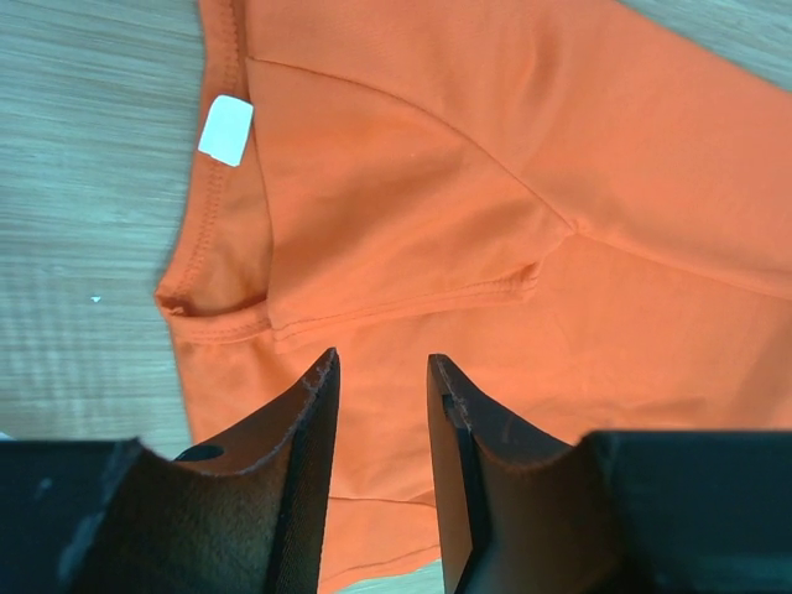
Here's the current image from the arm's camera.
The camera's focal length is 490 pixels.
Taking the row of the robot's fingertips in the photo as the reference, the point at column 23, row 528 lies below it.
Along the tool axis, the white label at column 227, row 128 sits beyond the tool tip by 10.6 centimeters.
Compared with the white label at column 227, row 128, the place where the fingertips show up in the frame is lower.
